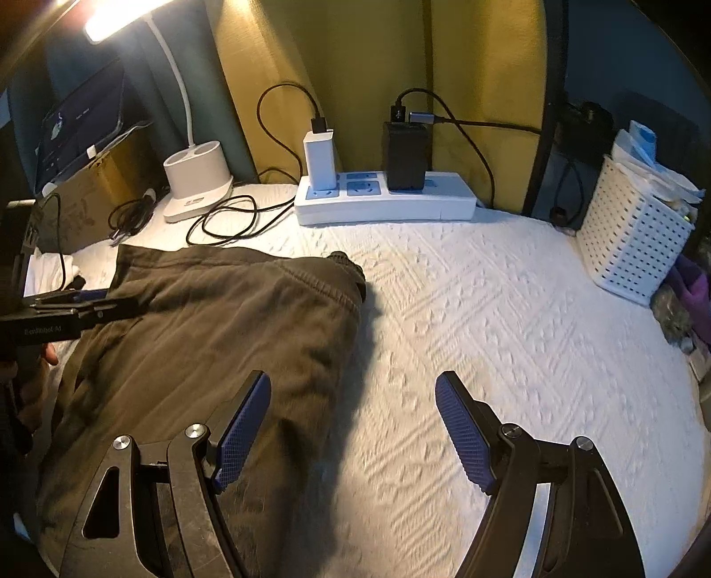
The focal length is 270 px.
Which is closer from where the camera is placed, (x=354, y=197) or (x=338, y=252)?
(x=338, y=252)

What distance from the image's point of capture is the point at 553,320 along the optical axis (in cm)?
17.8

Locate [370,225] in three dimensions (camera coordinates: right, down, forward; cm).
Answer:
(1.7, -7.9, 26.4)

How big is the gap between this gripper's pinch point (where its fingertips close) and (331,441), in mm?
44

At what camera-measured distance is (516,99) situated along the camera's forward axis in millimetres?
161

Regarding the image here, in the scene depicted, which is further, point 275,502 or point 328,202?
point 328,202

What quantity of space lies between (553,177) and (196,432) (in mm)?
352

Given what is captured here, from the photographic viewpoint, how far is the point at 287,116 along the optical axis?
0.244 meters

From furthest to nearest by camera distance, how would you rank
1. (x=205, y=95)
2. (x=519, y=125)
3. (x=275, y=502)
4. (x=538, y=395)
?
(x=205, y=95) → (x=519, y=125) → (x=538, y=395) → (x=275, y=502)

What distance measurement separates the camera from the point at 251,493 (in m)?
0.100

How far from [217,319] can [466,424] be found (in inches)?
6.83

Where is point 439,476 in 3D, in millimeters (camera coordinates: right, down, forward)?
(47, 94, 123)

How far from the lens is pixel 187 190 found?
0.313 m

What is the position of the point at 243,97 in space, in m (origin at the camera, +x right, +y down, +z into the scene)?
(-0.129, -0.245, 0.235)

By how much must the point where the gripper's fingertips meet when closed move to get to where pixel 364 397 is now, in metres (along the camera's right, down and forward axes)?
(0.006, 0.019, 0.028)

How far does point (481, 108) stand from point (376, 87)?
0.107 meters

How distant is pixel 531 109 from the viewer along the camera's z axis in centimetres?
16.1

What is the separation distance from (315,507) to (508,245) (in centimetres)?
27.0

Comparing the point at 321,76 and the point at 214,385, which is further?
the point at 321,76

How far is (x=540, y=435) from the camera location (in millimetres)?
126

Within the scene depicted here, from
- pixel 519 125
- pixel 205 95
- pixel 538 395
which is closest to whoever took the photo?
pixel 538 395

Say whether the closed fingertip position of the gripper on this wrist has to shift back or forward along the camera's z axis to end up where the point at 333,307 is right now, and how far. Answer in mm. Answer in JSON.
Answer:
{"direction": "forward", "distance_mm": 35}

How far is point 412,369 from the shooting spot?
0.166m

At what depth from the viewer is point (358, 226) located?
0.864ft

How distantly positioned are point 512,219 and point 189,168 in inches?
16.31

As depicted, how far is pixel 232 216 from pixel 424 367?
0.271 meters

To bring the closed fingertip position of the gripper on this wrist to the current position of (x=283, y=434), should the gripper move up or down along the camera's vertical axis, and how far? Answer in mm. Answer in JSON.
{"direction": "down", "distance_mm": 27}
